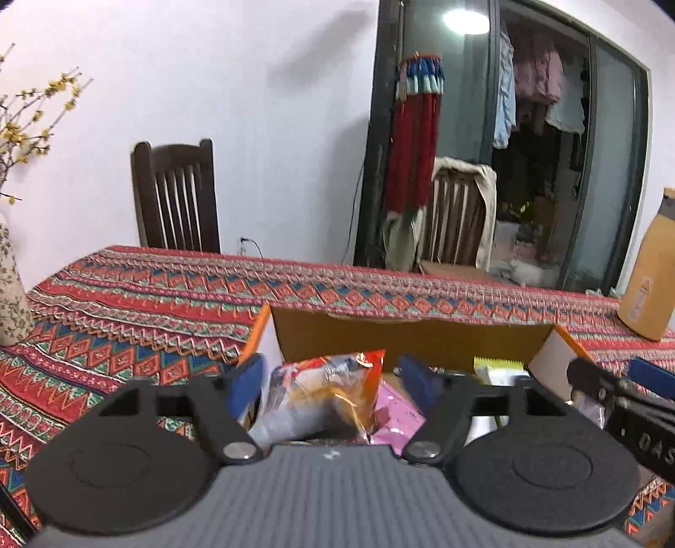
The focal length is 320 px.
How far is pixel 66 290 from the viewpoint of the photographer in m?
0.382

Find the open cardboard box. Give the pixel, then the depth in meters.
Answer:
(405, 335), 0.299 meters

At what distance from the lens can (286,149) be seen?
166.0 centimetres

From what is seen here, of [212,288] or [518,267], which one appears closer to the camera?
[212,288]

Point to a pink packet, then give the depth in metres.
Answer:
(401,415), 0.194 metres

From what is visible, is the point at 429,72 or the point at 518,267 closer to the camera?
the point at 429,72

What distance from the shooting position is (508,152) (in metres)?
2.890

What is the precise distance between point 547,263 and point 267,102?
122.13 inches

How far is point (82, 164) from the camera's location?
454 mm

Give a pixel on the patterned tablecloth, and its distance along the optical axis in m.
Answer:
[127,304], 0.384 m

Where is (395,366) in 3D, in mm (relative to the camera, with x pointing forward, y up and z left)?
(317, -89, -65)

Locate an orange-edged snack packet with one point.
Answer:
(325, 394)

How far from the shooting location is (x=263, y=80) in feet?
4.607

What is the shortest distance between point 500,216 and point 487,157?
1.854m

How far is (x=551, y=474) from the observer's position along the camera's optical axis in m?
0.042

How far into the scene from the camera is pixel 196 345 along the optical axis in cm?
32.9

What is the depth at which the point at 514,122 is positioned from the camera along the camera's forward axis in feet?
6.666

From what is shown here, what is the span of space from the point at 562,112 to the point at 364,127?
6.567ft

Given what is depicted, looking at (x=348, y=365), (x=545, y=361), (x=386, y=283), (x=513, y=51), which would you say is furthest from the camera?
(x=513, y=51)

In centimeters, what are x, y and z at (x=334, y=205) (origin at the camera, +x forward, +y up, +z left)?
(180.2, 43.9, -0.8)

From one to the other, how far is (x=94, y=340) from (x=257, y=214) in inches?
58.59
